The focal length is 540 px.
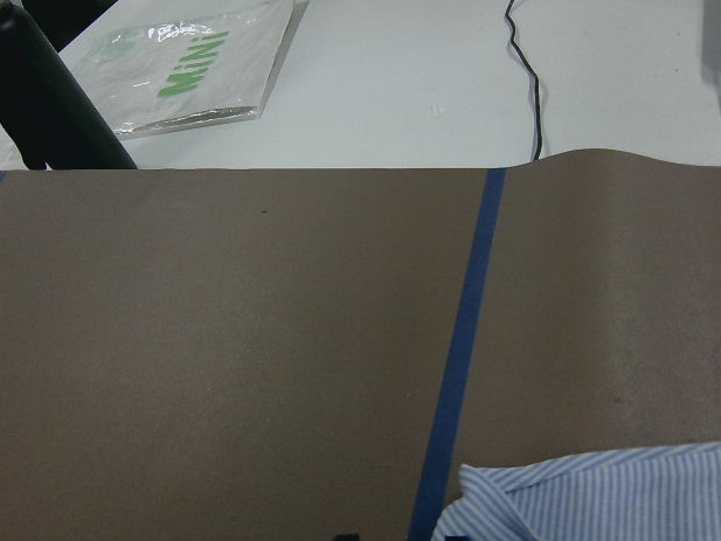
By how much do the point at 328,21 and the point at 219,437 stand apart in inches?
24.78

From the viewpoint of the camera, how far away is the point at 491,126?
1.625ft

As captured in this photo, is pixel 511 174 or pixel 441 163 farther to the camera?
pixel 441 163

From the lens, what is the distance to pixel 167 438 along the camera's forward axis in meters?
0.243

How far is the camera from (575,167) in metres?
0.281

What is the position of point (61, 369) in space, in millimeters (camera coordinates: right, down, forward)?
(-159, 53, 288)

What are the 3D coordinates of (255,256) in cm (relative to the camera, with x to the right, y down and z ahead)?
(-5.9, -0.8, 30.7)

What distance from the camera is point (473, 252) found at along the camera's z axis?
0.267m

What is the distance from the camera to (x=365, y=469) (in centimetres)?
21.1

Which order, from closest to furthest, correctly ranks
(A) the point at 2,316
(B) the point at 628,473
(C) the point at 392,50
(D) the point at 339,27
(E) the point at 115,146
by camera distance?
(B) the point at 628,473, (A) the point at 2,316, (E) the point at 115,146, (C) the point at 392,50, (D) the point at 339,27

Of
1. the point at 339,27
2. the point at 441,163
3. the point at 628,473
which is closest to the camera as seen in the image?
the point at 628,473

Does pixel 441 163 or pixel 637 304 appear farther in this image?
pixel 441 163

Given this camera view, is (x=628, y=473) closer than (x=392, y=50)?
Yes

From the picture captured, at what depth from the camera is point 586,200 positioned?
26.8 centimetres

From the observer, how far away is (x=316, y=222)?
312 millimetres

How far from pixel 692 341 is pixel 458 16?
54.2 centimetres

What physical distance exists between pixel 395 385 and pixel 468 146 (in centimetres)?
31.2

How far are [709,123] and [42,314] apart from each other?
19.62 inches

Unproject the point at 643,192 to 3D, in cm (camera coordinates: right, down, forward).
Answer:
(13.7, -3.8, 26.3)

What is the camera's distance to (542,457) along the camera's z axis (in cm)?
19.7

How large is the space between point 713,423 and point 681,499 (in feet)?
0.103

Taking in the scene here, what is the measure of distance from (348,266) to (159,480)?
0.432 ft

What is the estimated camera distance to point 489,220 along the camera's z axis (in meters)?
0.278
